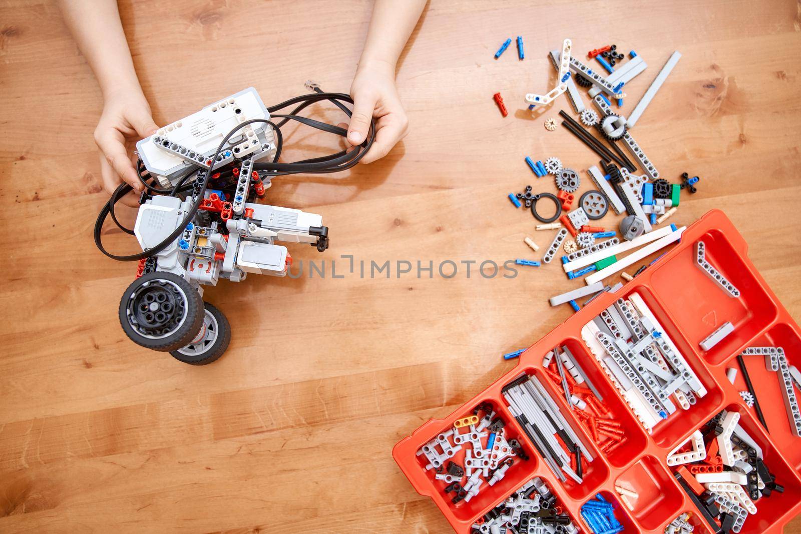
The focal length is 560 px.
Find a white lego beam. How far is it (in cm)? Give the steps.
Location: (617, 249)
Edges: (563, 268), (672, 228)
Size in the image = √((672 − 563)² + (268 − 228)²) = 116 px
Physical size ≈ 10.5 cm
Depth = focal length × physical size / size in the image = 560 × 10.5 / 116 = 50.7 cm
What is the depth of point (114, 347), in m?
0.485
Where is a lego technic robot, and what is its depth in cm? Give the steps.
Location: (215, 217)
Edges: (140, 344), (308, 82)
Size in the image = √((308 − 140)² + (344 − 82)²) = 311 px
Physical size ≈ 24.0 cm
Depth = focal length × physical size / size in the image = 560 × 24.0 / 311 = 43.2 cm
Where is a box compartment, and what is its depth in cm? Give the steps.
Location: (713, 300)
Edges: (676, 253), (751, 338)
Size in the image = √((751 − 676)² + (338 − 253)²) = 113 px
Physical size ≈ 10.2 cm
Depth = focal length × physical size / size in the image = 560 × 10.2 / 113 = 50.5 cm
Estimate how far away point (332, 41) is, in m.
0.515
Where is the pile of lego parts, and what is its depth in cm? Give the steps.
Location: (607, 176)
Edges: (576, 311), (605, 46)
Size in the image = √((605 − 576)² + (311 − 46)²) = 267 px
Physical size ≈ 24.4 cm
Depth = focal length × physical size / size in the image = 560 × 24.4 / 267 = 51.2 cm
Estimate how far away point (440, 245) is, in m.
0.499
